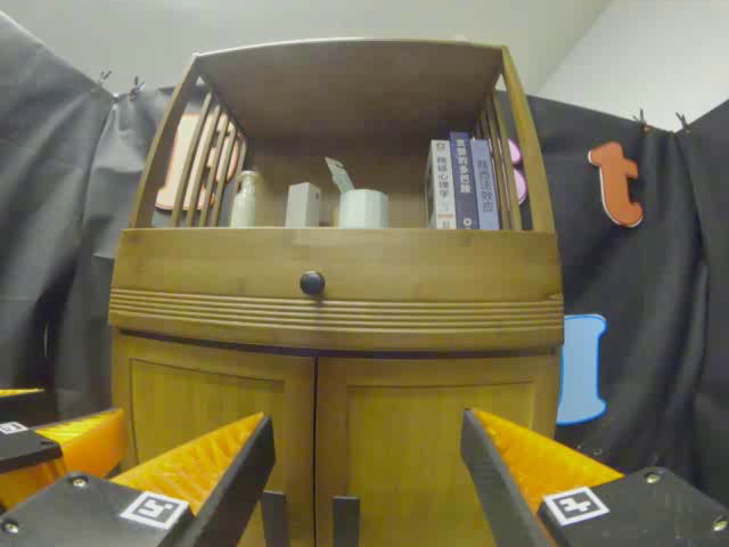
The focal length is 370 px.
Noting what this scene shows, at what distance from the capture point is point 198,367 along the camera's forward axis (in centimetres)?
39.4

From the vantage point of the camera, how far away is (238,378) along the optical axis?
0.391 metres

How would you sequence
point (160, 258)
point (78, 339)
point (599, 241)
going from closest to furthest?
1. point (160, 258)
2. point (78, 339)
3. point (599, 241)

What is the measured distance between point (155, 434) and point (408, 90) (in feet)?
2.850

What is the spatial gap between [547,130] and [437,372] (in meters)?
1.242

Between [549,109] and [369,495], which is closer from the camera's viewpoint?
[369,495]

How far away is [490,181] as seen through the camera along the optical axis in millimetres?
716

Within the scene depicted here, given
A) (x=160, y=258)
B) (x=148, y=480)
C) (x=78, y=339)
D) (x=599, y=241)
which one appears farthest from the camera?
(x=599, y=241)

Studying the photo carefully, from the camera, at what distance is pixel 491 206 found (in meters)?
0.697

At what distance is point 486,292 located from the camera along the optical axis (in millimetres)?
399

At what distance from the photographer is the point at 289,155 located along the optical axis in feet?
3.027

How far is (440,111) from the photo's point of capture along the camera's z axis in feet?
2.581

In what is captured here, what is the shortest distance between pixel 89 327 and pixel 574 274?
1422 millimetres

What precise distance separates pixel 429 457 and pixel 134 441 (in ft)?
1.246

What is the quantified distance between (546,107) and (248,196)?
1216 mm

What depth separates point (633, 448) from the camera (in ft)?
2.637

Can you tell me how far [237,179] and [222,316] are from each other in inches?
22.28

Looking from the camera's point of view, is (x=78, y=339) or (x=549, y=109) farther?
(x=549, y=109)

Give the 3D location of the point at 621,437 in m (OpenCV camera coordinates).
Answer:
(0.828, 0.608, 0.852)

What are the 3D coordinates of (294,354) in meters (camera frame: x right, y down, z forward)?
(-0.080, 0.106, 0.403)

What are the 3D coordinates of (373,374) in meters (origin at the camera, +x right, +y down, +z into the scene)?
(0.009, 0.126, 0.389)

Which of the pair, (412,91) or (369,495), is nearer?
(369,495)

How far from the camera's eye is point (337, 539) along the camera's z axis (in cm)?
29.7
